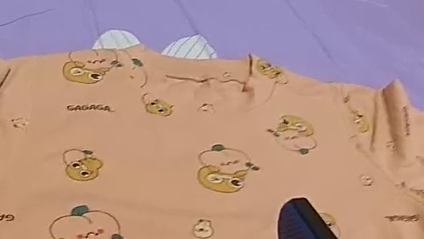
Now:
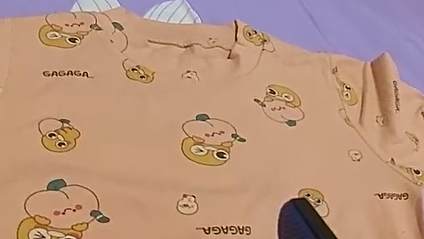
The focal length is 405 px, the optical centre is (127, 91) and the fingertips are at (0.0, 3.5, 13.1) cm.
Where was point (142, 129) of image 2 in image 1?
[160, 159]
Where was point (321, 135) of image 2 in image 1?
[333, 161]
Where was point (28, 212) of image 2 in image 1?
[53, 235]
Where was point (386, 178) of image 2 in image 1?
[396, 201]
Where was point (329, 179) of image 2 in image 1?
[339, 203]
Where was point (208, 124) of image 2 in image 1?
[224, 153]
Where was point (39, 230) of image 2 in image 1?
out of view
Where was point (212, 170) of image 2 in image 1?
[227, 196]
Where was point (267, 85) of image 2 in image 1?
[281, 115]
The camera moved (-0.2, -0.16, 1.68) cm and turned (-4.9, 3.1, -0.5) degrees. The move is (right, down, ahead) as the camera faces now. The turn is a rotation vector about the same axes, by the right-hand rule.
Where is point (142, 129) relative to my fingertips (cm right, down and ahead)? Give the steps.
In image 1: (160, 159)
Lens distortion: small
Corrected for the turn = (160, 159) rotated by (4.9, -3.1, 0.5) degrees = (137, 124)
Shift in x = 137 - 142 = -5 px, too small to triangulate
Depth by eye ~ 25.9 cm
Right of the camera = (x - centre x) * depth / focal length = (142 - 127) * 25.9 / 405 = 1.0 cm
Down from the camera = (y - centre y) * depth / focal length = (129 - 91) * 25.9 / 405 = 2.4 cm
From the fingertips = (right, down, depth) - fingertips = (1.0, 2.4, 25.9) - (0.0, 3.5, 13.1) = (1.0, -1.1, 12.8) cm
Between the fingers? no
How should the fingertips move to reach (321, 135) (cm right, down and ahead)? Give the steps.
In image 1: (333, 161)
Lens distortion: too large to triangulate
Depth by eye ~ 29.0 cm
Right of the camera ~ 15.2 cm
Down from the camera ~ 3.4 cm
From the fingertips = (right, down, depth) - fingertips = (15.2, 3.4, 29.0) - (0.0, 3.5, 13.1) = (15.2, -0.1, 15.9) cm
Between the fingers? no
